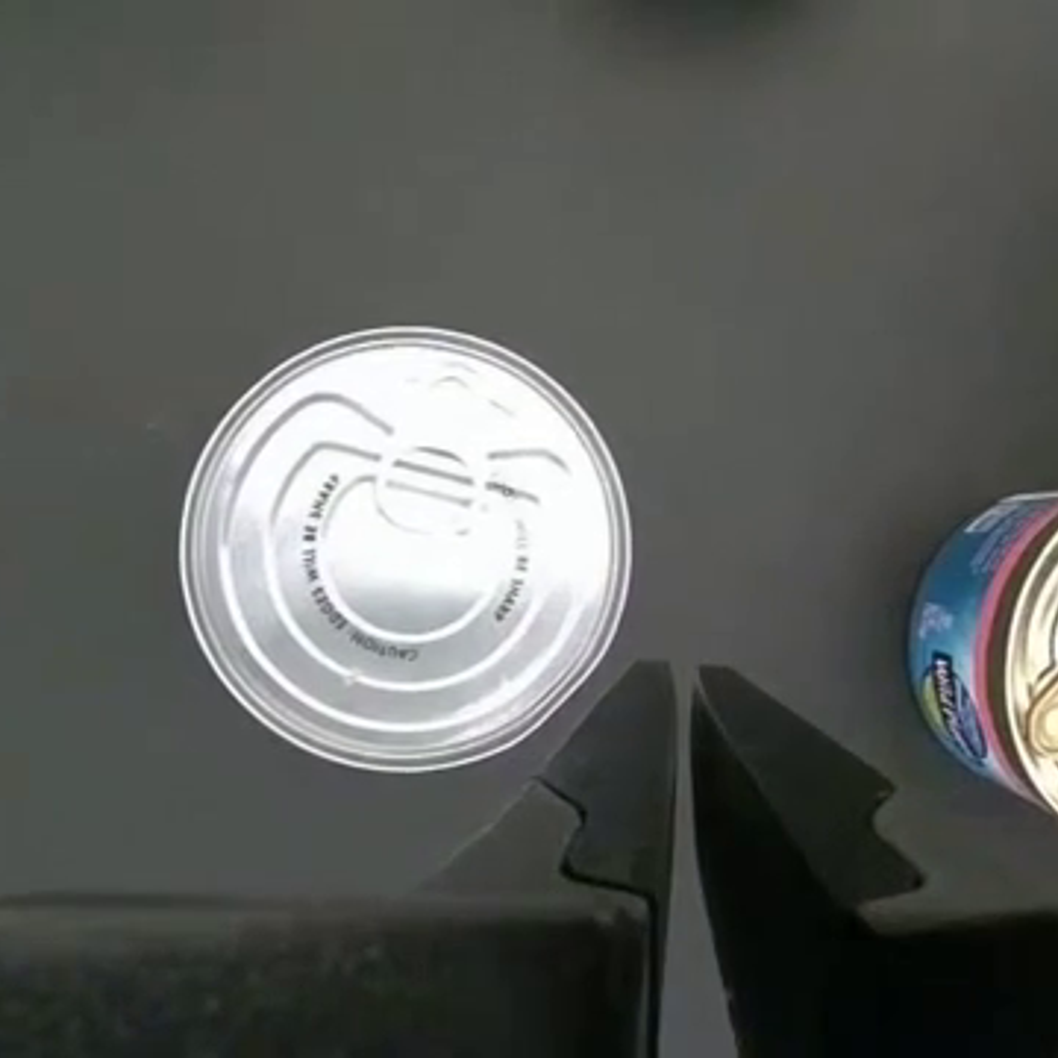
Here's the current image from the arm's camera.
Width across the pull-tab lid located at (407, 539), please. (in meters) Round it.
0.08 metres, roughly.

